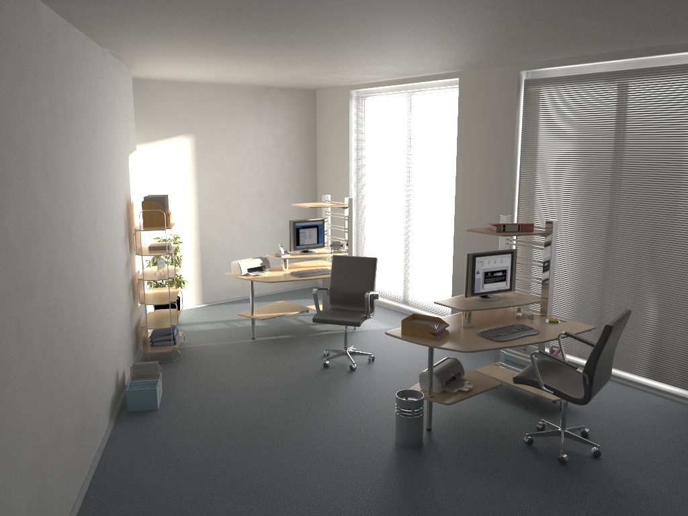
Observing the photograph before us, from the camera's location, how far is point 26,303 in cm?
295

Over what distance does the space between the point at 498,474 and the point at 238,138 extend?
5.79m

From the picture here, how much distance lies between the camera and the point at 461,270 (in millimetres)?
7009

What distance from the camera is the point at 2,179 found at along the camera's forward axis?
8.86 feet

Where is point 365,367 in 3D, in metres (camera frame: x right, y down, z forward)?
(0.21, 1.10, 5.98)

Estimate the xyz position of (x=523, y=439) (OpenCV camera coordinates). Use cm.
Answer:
(136, 137, 452)

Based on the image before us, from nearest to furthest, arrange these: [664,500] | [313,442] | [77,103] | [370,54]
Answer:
[664,500] < [77,103] < [313,442] < [370,54]

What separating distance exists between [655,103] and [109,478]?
205 inches

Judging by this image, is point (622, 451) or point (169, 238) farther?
point (169, 238)

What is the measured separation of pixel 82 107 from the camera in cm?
425

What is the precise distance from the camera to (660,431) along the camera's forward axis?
15.2 feet

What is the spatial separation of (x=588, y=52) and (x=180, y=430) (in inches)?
185

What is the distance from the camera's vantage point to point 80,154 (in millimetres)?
4120

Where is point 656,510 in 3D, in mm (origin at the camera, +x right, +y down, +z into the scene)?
(1911, 1541, 3640)

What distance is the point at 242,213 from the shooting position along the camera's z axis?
8435 mm

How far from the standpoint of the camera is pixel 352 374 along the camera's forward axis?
579cm

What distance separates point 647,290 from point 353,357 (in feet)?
9.44

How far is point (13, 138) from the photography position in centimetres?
285

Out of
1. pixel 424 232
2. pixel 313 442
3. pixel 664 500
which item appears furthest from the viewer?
pixel 424 232

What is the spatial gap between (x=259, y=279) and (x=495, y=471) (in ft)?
11.3

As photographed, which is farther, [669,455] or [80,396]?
[669,455]

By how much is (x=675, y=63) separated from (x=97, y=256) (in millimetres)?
4931

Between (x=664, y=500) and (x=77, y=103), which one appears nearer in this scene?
(x=664, y=500)
